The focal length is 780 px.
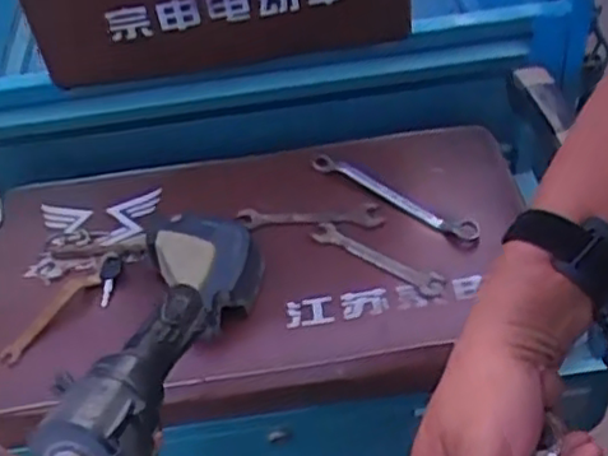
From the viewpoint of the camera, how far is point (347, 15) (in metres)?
0.84

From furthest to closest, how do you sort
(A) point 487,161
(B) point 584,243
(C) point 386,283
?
(A) point 487,161 → (C) point 386,283 → (B) point 584,243

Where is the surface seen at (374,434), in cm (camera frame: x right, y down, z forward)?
(7.3, 21.6, 81.2)

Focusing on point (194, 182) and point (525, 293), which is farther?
point (194, 182)

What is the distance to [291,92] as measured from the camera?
911 mm

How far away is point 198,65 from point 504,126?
1.232ft

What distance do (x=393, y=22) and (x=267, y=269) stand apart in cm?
31.0

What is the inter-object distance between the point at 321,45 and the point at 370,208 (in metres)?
0.19

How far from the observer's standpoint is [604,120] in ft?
1.41

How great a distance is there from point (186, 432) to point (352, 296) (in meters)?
0.21

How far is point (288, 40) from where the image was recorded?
84.8 centimetres

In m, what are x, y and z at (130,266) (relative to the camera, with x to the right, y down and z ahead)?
(-0.180, 0.040, 0.816)

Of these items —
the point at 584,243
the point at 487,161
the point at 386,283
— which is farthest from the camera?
the point at 487,161

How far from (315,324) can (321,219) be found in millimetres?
131

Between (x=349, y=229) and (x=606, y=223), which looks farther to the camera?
(x=349, y=229)

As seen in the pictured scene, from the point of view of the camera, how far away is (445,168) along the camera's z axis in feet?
2.83

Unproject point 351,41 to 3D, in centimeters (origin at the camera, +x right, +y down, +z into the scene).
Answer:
(5.2, -20.8, 86.8)

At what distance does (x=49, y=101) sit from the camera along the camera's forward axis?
2.929 feet

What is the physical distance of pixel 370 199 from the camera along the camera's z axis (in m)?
0.85

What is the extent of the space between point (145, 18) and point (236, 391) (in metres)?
0.38

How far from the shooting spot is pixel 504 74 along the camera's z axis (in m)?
0.90

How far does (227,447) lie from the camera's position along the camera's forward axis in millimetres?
792

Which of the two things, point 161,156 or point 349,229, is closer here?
point 349,229
